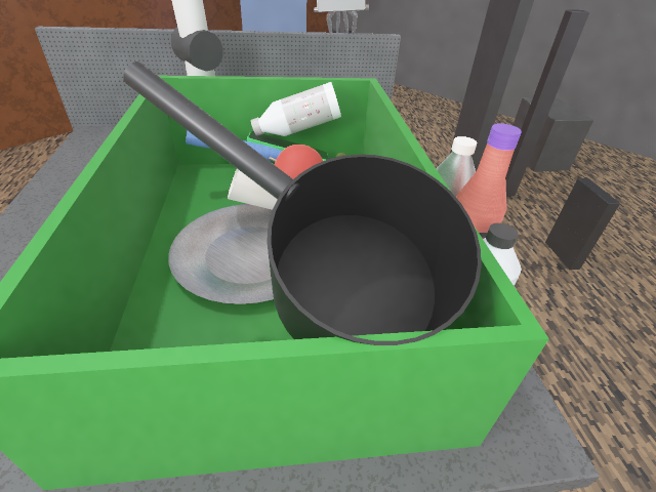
When the plate located at (224,255) and the pot located at (349,235) are compared by camera distance, the farther is the plate.
From where the picture was taken, the surface at (119,460) is about 12.7 inches away.
Seen from the camera, the bottle located at (298,112) lies at a depth of 26.8 inches.
The camera is separated from the surface at (626,251) by 83.1 inches.
From the look of it, the surface at (131,256) is 20.7 inches from the camera.
From the lens, the surface at (137,318) is about 19.2 inches away.
